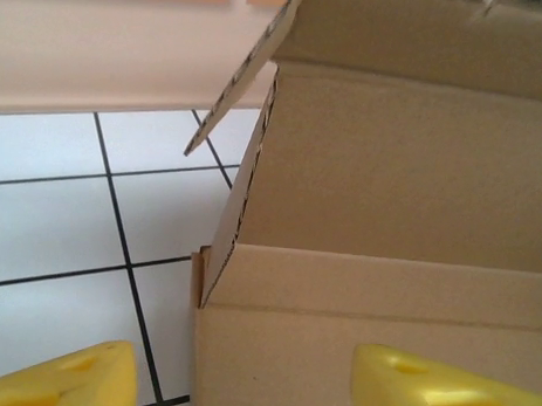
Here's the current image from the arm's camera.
Prompt: can u tell if the box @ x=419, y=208 is left or right of gripper
Response: right

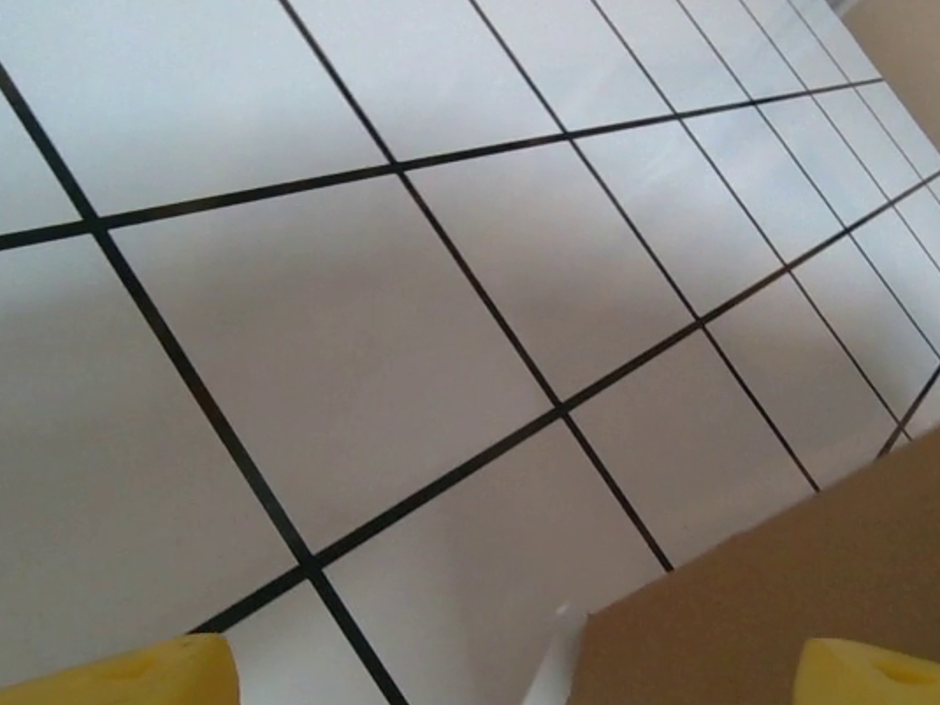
Prompt: can u tell if the cardboard @ x=933, y=556 is left or right of gripper
Response: right

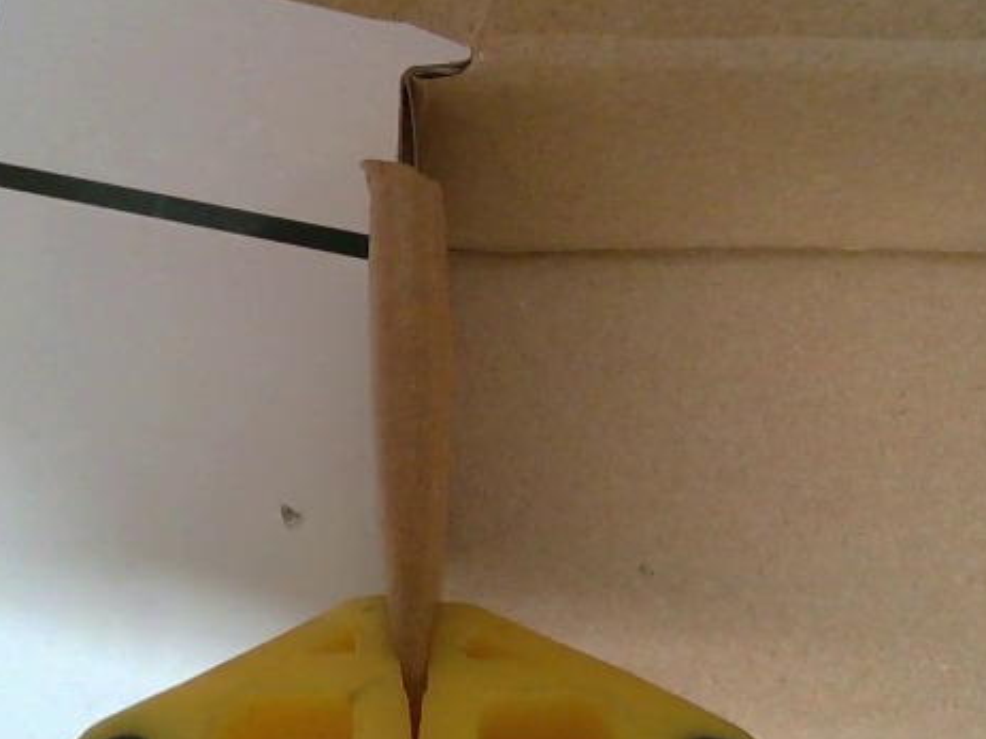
Prompt: can u tell if the cardboard @ x=750, y=150 is left or right of gripper
Response: right

